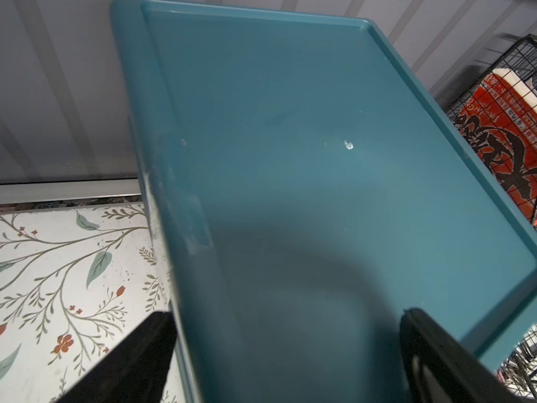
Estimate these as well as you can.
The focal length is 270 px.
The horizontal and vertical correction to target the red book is 0.246m to the right and 0.004m up.
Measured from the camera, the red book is 0.292m away.
